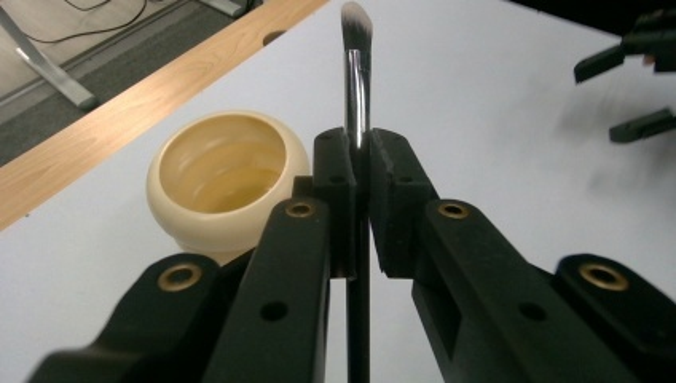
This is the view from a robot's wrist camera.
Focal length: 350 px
So how far away from us is the pot at (225, 182) in this picture, in centimeters?
28.0 centimeters
How far from the point at (101, 31) is the pot at (225, 182), in centimeters?
179.7 centimeters
Let me know whether the point at (35, 82) is farther from the camera than 94 centimeters.
yes
does the point at (66, 240) sit further than 20 centimeters away from the lens
yes
Distance between the point at (66, 166) and the point at (297, 34) please
In centimeters, please.
30.8 centimeters
